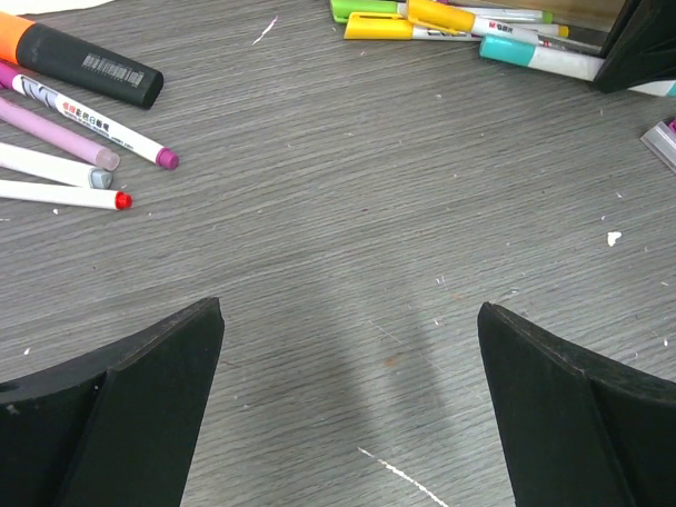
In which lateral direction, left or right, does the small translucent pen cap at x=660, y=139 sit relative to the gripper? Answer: right
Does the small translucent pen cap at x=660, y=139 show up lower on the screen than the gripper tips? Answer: no
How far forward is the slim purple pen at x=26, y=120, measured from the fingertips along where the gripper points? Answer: approximately 12.1cm
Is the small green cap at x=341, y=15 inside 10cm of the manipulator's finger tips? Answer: no
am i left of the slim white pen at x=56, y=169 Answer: no
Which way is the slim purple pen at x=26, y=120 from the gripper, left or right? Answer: left
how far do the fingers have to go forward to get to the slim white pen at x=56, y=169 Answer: approximately 9.8cm
